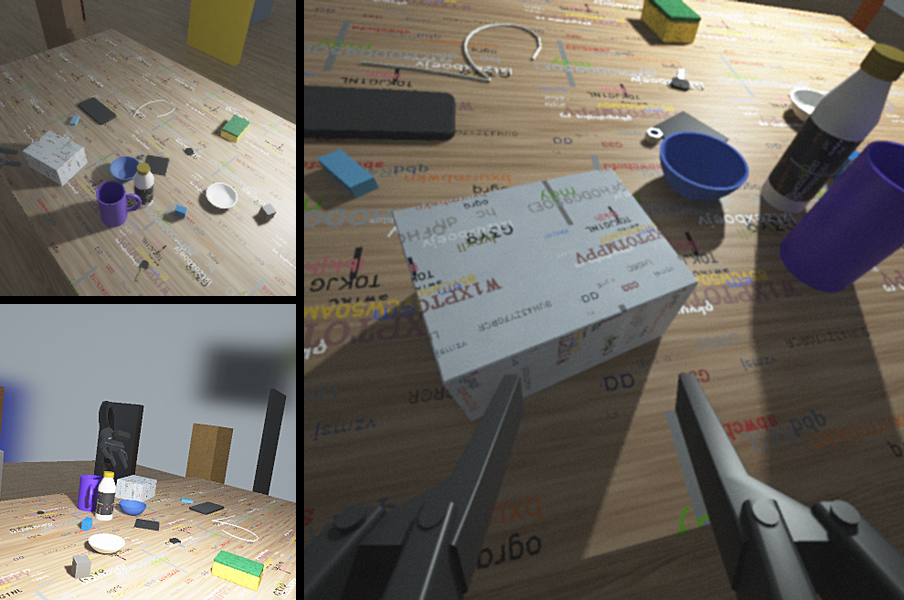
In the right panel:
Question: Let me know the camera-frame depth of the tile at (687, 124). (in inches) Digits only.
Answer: 16.1

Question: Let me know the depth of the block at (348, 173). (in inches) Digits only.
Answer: 10.5

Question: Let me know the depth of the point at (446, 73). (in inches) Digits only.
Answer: 15.1

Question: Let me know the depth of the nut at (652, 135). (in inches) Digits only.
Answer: 14.6

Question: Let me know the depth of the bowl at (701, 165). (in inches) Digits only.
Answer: 14.0

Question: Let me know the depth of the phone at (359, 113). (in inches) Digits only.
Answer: 12.2

